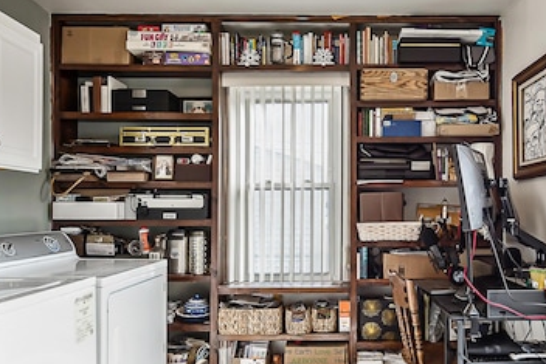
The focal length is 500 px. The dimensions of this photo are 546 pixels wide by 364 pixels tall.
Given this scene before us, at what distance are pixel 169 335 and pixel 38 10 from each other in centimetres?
230

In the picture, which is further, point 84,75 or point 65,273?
point 84,75

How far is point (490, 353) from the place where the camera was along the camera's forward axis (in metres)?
2.00

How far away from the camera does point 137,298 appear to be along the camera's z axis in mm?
2705

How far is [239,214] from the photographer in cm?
363

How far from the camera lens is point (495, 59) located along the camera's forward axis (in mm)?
3219

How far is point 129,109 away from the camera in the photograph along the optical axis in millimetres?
3627

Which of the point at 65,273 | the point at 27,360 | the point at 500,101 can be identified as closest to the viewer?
the point at 27,360

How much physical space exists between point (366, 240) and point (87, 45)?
2.26 metres

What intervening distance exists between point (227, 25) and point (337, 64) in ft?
2.62

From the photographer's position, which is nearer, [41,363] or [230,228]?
[41,363]

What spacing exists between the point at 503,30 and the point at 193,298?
2.78m

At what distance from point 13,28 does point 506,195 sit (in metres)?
2.57

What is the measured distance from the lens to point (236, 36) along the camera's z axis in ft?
11.8

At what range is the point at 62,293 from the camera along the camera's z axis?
2.09 m

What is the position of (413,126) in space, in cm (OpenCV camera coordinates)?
(94, -37, 328)

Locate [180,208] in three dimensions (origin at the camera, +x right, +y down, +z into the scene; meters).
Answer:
(-0.59, 0.18, 3.51)

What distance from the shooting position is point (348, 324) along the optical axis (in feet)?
10.8

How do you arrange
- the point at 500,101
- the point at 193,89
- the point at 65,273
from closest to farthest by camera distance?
the point at 65,273
the point at 500,101
the point at 193,89

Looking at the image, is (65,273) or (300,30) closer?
(65,273)

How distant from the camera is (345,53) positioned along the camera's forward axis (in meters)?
3.43

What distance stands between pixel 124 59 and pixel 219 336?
1.94 m

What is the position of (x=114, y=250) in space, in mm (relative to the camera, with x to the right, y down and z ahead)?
(-1023, 460, 3519)
